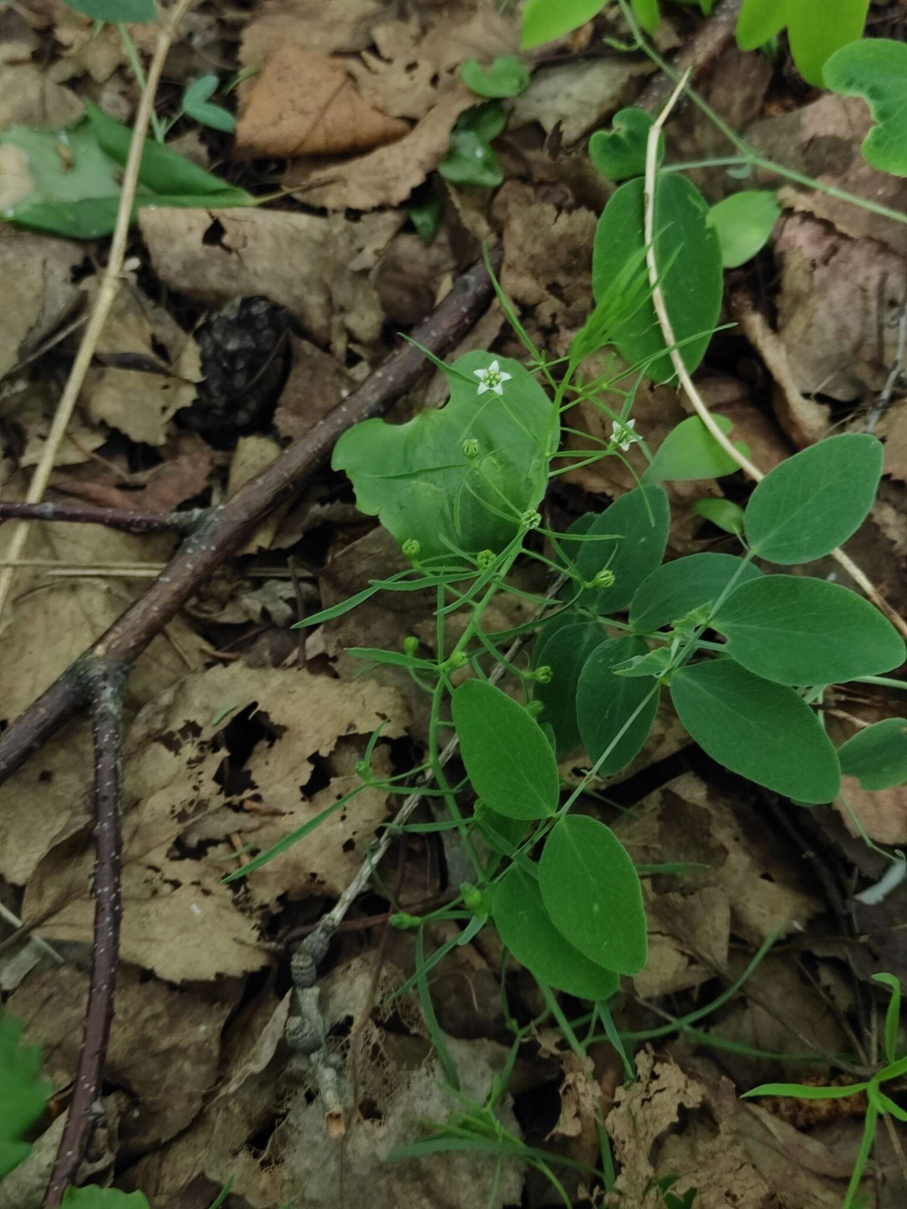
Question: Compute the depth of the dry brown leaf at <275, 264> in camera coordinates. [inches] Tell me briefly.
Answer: Maybe 8.4 in.

